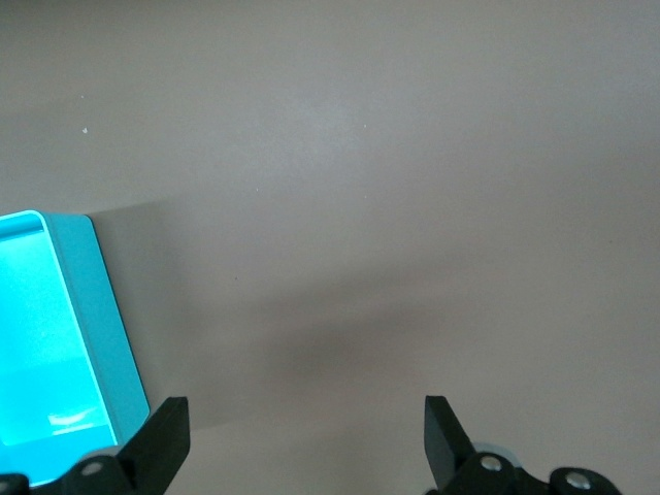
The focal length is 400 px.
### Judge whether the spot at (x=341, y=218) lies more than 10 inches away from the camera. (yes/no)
yes

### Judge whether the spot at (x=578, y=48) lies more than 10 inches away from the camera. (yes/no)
yes

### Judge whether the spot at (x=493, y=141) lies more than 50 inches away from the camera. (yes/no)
no

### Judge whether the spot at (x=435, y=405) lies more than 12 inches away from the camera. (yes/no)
no

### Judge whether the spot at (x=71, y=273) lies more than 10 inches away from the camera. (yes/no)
yes

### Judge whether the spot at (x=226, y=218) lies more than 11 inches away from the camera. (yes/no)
yes

